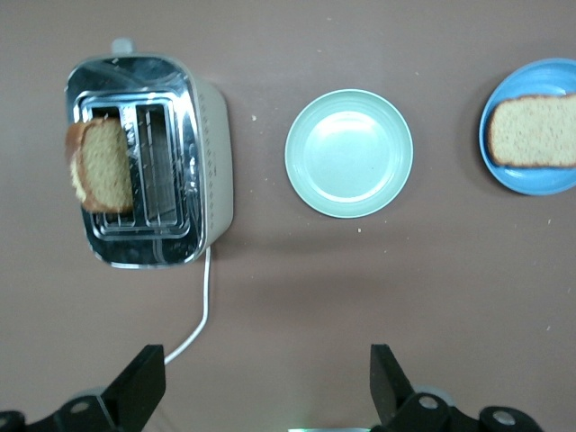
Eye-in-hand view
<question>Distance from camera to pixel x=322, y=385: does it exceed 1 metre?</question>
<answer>no</answer>
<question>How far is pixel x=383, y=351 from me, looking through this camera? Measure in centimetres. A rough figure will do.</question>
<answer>14 centimetres</answer>
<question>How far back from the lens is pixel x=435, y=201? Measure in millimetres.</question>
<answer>572 millimetres</answer>
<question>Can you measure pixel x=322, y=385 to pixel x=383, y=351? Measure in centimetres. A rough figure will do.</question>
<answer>57 centimetres</answer>
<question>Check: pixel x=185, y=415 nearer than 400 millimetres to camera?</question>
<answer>no</answer>
